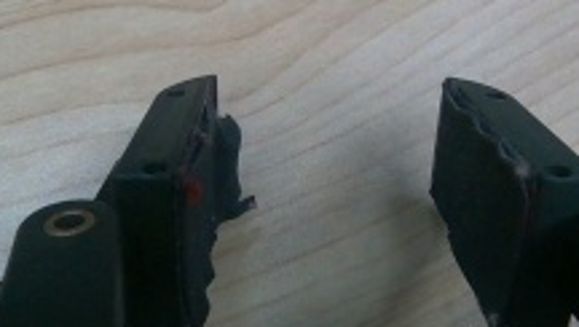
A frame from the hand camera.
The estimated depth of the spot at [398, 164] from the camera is 0.119 m.
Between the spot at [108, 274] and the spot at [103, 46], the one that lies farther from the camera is the spot at [103, 46].
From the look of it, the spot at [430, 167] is 0.119 m from the camera.
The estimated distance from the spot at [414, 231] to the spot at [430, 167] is 0.014 m.
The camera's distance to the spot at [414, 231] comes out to 0.113 m.
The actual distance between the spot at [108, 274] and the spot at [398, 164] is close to 0.071 m.
